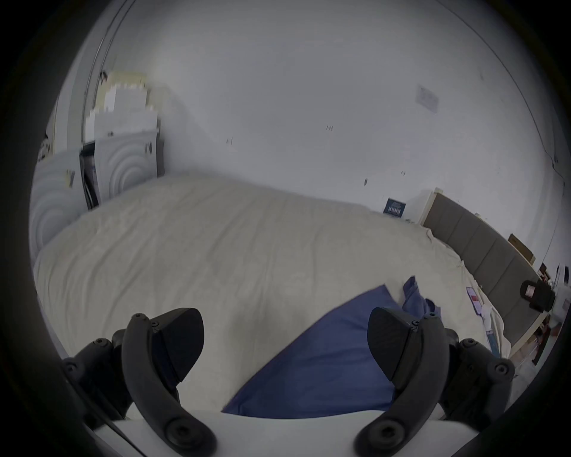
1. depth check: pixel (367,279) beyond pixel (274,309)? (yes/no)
yes
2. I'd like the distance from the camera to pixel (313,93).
828 mm
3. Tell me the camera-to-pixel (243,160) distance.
1083 mm
